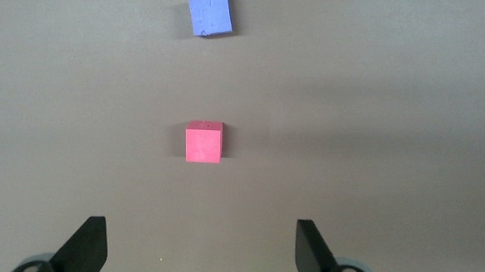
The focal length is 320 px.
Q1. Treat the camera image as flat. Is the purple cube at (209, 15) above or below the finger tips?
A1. Above

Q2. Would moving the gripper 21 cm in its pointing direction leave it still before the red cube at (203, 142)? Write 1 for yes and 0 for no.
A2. 1

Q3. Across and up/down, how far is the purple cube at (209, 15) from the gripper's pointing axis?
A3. 1 cm left, 19 cm up

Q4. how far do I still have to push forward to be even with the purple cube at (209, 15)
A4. About 37 cm

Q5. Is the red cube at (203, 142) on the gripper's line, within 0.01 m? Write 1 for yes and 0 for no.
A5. 0

